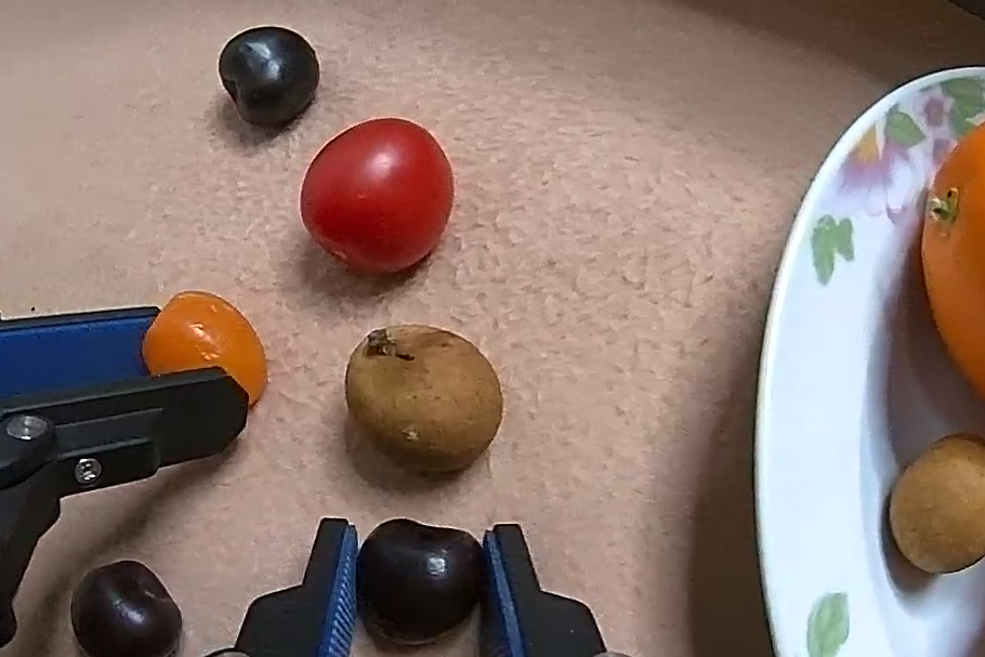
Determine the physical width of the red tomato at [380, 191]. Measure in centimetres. 3.1 centimetres
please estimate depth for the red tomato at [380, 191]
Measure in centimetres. 13.0 centimetres
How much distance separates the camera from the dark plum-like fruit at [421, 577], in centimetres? 11.4 centimetres
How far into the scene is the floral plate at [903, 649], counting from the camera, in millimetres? 89 millimetres
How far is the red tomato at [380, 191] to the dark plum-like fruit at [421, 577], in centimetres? 7.4 centimetres
